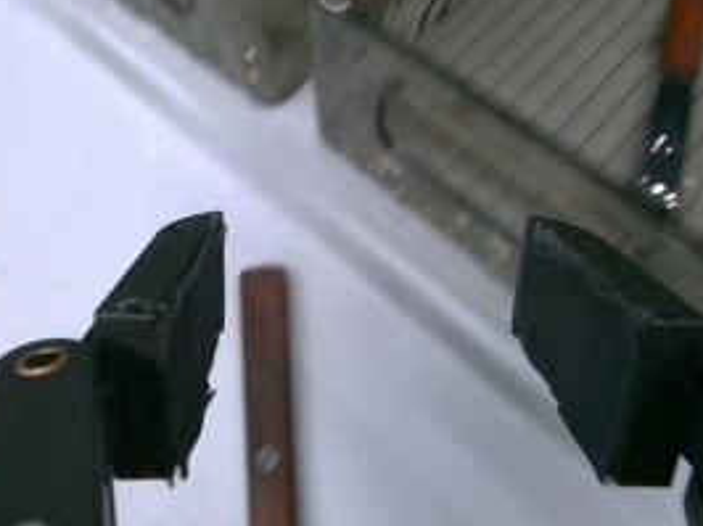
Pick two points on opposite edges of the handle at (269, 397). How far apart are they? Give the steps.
Physical size ≈ 1.4 cm
Opposite edges: (246, 398), (291, 397)
Size in the image = √((291 - 246)² + (398 - 397)²) = 45 px
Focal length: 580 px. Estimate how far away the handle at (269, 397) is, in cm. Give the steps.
Distance = focal length · physical size / size in the image = 580 · 1.4 / 45 = 18.0 cm
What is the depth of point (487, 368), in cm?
18.2
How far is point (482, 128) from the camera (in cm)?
14.3
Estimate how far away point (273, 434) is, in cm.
17.3
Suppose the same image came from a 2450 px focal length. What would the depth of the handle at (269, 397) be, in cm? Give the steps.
Distance = focal length · physical size / size in the image = 2450 · 1.4 / 45 = 76.2 cm
